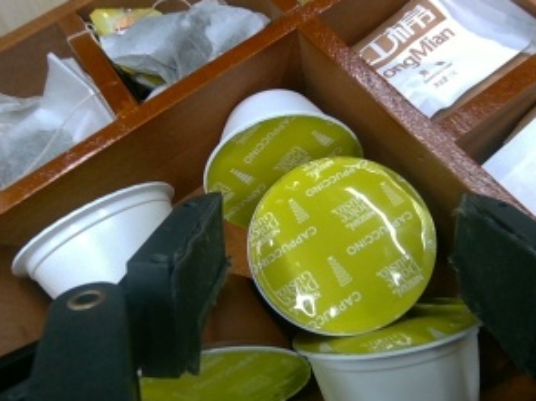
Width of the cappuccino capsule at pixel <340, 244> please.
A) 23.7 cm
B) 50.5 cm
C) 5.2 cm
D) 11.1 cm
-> C
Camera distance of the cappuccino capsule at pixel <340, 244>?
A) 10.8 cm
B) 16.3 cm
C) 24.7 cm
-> A
